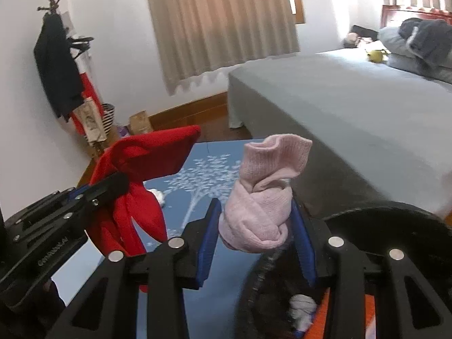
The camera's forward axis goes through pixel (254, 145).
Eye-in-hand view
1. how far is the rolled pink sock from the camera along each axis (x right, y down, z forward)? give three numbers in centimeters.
(0.3, 3.2, 10.7)
